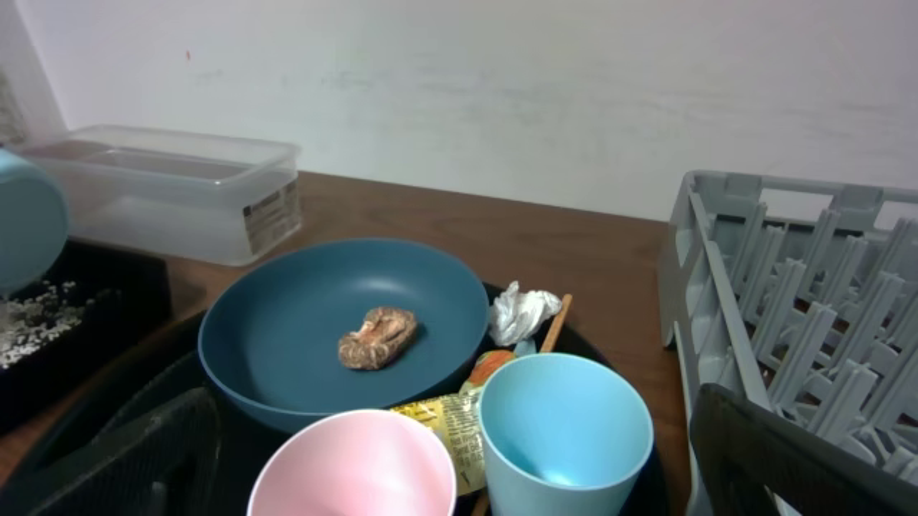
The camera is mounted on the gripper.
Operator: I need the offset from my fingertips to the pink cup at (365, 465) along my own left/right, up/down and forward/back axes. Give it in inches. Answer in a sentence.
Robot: Along the gripper's own axes, the pink cup at (365, 465) is offset from the fingertips by 2 inches to the left, 4 inches down and 3 inches forward.
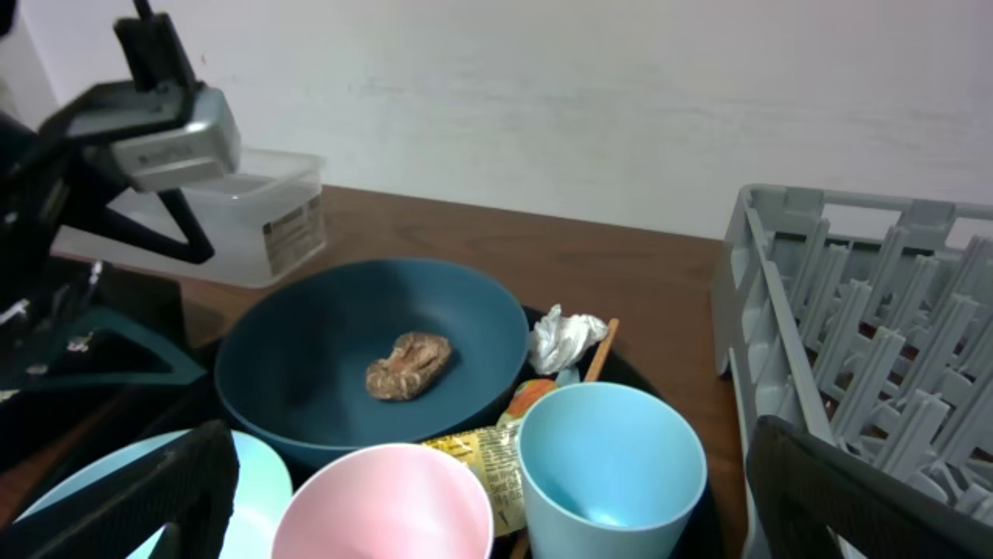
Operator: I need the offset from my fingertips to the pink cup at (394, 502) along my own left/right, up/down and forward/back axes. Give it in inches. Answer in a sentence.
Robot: Along the gripper's own axes, the pink cup at (394, 502) is offset from the fingertips by 2 inches to the left, 4 inches down and 3 inches forward.
